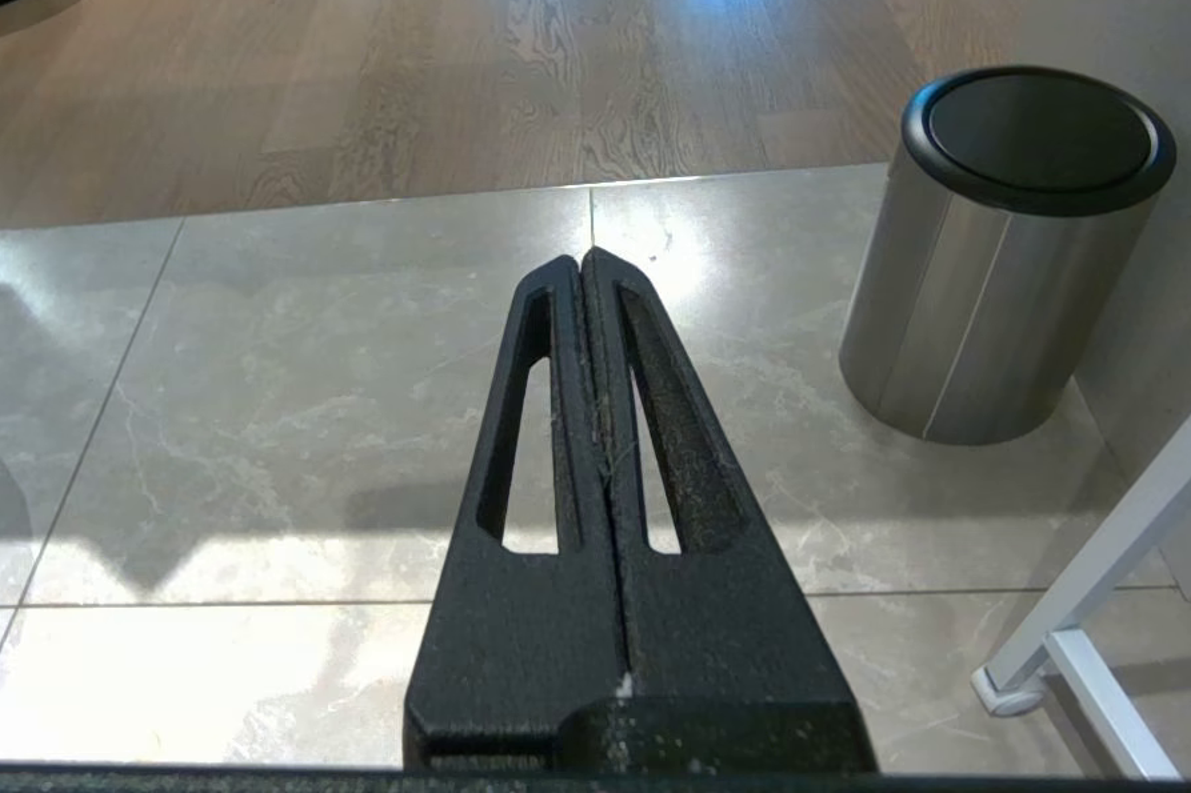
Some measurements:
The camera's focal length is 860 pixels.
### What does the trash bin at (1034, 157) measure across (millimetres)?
Close to 203 millimeters.

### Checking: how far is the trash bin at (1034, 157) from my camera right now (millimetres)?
About 686 millimeters from the camera.

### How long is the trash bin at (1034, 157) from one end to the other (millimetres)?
356 millimeters or so.

